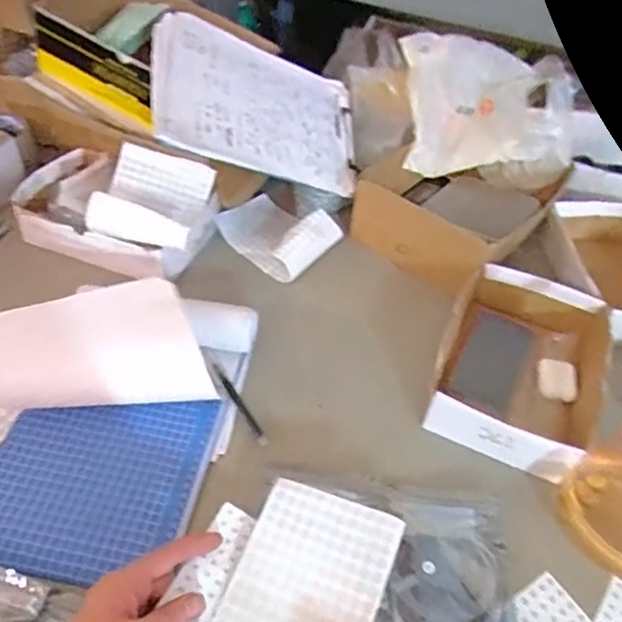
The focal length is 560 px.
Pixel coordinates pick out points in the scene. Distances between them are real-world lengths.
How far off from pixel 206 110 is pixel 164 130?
0.312ft

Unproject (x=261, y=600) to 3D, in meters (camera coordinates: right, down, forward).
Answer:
(-0.042, 0.243, 0.474)

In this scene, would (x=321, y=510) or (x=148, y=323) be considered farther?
(x=148, y=323)

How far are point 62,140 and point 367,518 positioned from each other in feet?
2.507

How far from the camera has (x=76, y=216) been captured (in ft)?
2.423

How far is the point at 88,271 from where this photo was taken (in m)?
0.753

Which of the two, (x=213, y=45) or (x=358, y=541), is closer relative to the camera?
(x=358, y=541)

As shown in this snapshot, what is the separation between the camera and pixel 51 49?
0.799m

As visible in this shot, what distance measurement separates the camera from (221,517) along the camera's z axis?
52.3 cm

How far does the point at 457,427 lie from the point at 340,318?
0.196 m

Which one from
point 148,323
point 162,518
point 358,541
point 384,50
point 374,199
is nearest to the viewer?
point 358,541

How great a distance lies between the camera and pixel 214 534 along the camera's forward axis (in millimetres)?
502

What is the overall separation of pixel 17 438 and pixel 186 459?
174 millimetres

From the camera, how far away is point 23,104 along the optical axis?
895 mm

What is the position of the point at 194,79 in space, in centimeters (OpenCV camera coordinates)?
(-15.4, -30.5, 74.4)

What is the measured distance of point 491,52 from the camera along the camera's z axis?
2.962ft

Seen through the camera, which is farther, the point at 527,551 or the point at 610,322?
the point at 610,322

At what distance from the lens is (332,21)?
86.6 cm

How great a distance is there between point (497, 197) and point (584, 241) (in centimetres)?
16.7

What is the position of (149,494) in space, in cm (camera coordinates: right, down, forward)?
(-15.9, 18.1, 55.5)

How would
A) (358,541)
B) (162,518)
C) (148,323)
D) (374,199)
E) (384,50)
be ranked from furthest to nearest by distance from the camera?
(384,50), (374,199), (148,323), (162,518), (358,541)

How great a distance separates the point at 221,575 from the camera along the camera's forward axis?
48.8 centimetres

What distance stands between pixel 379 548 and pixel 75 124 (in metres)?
0.760
